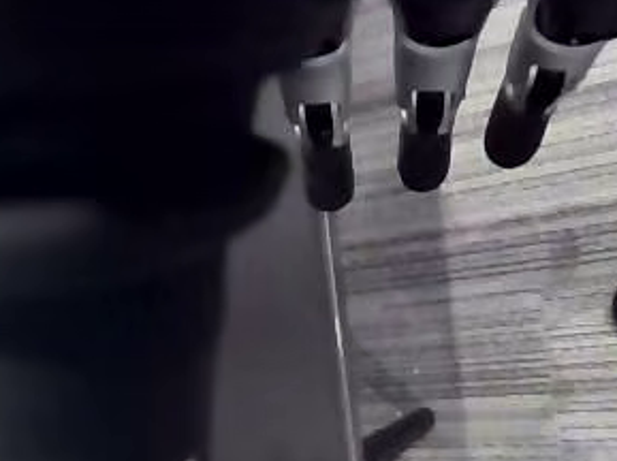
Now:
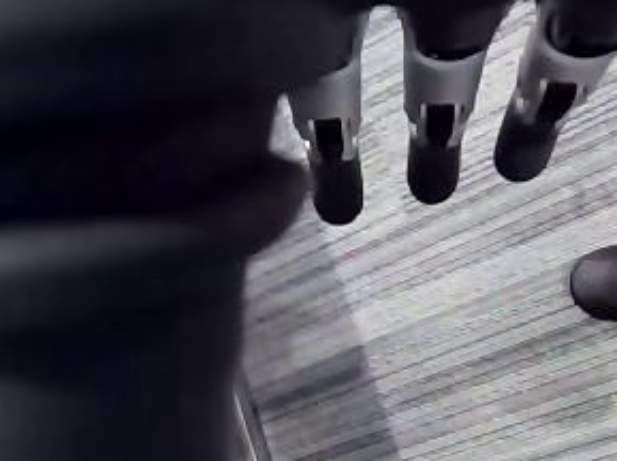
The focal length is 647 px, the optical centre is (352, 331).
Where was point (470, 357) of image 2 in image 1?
hidden
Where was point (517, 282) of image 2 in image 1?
hidden
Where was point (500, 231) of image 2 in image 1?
out of view
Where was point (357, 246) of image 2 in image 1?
out of view
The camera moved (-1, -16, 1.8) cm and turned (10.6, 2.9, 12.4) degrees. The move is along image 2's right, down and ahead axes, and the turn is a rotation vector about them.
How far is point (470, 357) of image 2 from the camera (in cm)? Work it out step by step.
Same point in image 1: hidden, so can't triangulate
Estimated depth ≈ 63.7 cm
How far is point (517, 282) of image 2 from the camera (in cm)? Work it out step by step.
Same point in image 1: hidden, so can't triangulate
Estimated depth ≈ 61.9 cm
